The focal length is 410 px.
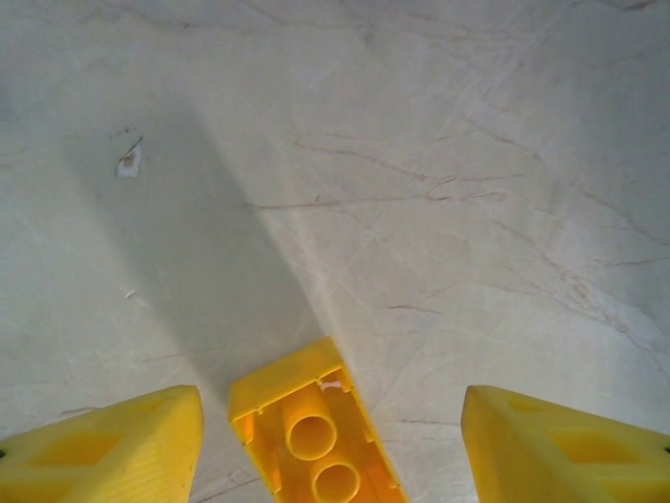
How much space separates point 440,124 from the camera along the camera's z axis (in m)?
0.121

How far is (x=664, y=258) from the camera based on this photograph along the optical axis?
5.65 inches

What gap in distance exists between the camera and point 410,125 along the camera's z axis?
0.120m

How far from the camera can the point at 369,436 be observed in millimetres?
107

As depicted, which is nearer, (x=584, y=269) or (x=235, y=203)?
(x=235, y=203)

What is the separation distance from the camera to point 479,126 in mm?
124

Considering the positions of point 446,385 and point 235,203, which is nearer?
point 235,203

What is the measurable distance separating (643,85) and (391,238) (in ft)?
0.319

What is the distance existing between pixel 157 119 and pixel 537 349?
0.138 metres

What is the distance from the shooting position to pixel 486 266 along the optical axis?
0.430 ft

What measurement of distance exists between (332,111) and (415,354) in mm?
78

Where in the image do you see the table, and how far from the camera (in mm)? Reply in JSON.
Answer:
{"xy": [441, 157], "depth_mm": 123}

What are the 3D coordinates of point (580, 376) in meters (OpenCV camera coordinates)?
(0.089, 0.044, 0.145)

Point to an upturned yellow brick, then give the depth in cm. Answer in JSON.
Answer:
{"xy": [304, 424], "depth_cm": 10.8}

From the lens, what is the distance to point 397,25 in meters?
0.115

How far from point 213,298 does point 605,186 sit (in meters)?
0.131

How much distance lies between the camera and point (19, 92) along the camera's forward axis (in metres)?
0.100

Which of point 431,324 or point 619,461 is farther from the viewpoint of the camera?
point 431,324

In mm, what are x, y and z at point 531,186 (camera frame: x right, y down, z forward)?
(64, -21, 130)
